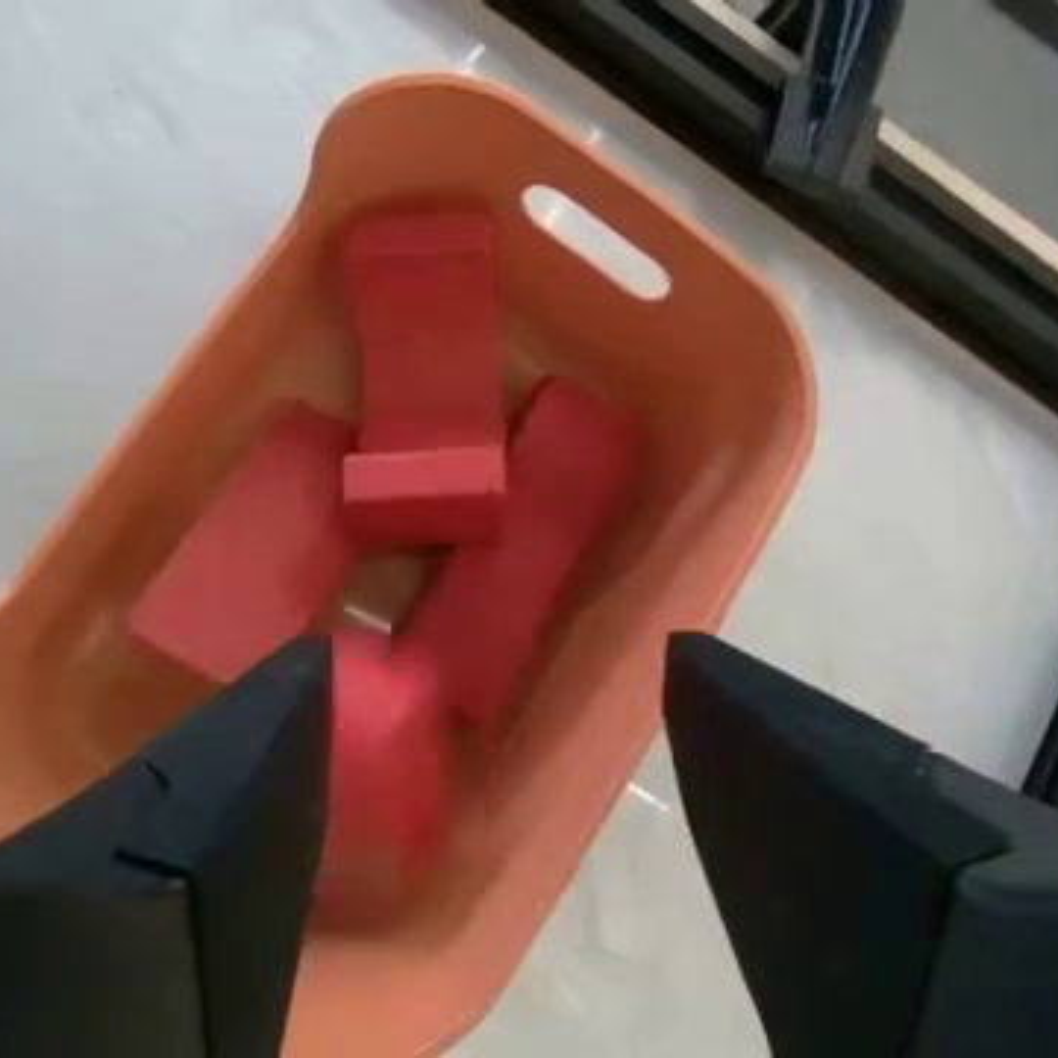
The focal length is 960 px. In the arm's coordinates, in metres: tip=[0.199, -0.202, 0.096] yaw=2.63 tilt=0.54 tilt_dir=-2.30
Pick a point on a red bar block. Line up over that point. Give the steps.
Red bar block: pixel (389, 765)
Spot straight below the gripper: (433, 685)
Gap right in the image: about -0.009 m
Gap up in the image: about -0.015 m
Image right, in the arm's axes = (cos(yaw), sin(yaw)) = (cos(2.63), sin(2.63)) = (-0.872, 0.490)
Image up, in the arm's axes = (-sin(yaw), cos(yaw)) = (-0.490, -0.872)
Move = gap right * image right + gap up * image up = -0.009 * (-0.872, 0.490) + (-0.015) * (-0.490, -0.872) = (0.015, 0.009) m
Target = tip + move = (0.199, -0.202) + (0.015, 0.009) = (0.214, -0.193) m
Length of the move = sqrt(0.015^2 + 0.009^2) = 0.017 m
Lined up already (within 0.02 m)? 0.017 < 0.02, so yes
